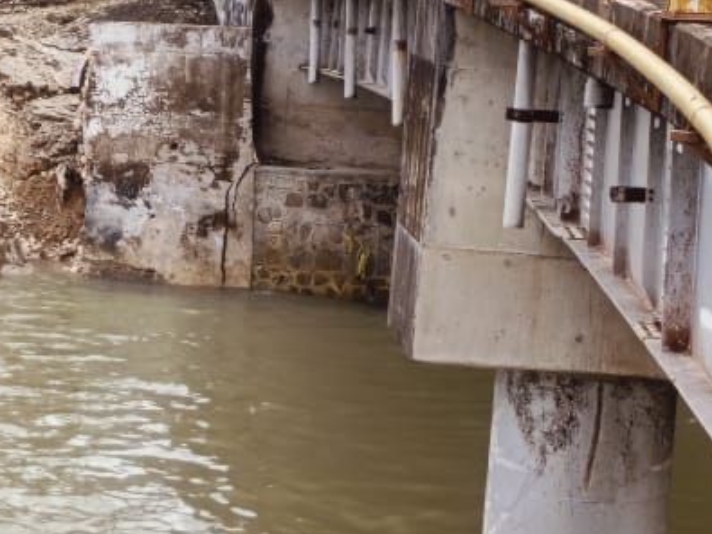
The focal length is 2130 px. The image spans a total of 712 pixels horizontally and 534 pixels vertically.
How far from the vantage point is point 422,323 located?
1241cm

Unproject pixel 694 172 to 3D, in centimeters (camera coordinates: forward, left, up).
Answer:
(869, -134, 38)

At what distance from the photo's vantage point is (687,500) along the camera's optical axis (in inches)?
691

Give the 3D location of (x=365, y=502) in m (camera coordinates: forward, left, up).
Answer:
(16.86, -0.06, -1.84)

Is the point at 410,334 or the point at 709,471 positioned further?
the point at 709,471

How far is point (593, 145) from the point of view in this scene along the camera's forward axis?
36.2 ft

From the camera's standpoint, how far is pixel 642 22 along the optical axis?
924 cm

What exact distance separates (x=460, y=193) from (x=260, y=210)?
48.2 ft

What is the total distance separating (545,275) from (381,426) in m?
7.44

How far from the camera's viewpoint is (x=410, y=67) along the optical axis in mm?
15738

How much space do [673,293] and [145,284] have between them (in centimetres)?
1840

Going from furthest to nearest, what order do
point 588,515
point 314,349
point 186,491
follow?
point 314,349
point 186,491
point 588,515

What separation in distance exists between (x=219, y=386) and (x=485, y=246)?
893 cm

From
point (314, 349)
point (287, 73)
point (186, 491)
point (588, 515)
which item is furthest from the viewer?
point (287, 73)

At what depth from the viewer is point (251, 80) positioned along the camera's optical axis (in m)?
27.8

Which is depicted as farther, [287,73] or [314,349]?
[287,73]

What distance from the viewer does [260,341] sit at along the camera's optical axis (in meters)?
23.7

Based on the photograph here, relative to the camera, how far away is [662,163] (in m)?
9.29

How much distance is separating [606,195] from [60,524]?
6340mm

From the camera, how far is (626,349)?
489 inches

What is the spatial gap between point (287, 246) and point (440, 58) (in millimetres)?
14028

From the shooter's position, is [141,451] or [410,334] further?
[141,451]

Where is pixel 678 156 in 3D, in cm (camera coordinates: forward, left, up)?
(893, -132, 46)
